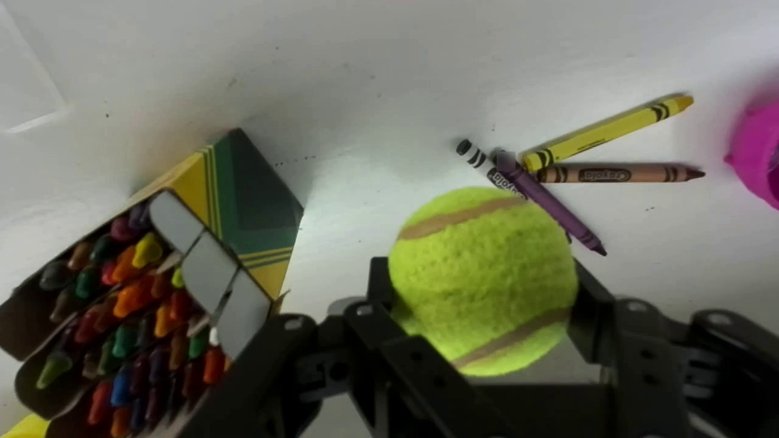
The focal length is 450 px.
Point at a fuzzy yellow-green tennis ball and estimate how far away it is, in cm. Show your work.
Pixel: (483, 261)
Opposite edges: (406, 219), (562, 336)
Apparent span = sqrt((562 - 406)^2 + (336 - 219)^2) = 195 px
Physical span: about 6.4 cm
Distance from the camera = focal length * physical span / apparent span = 450 * 6.4 / 195 = 14.8 cm
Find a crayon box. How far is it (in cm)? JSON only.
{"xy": [243, 201], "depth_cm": 19.5}
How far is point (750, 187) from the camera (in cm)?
24.4
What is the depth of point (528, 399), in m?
0.091
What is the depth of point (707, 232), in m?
0.278
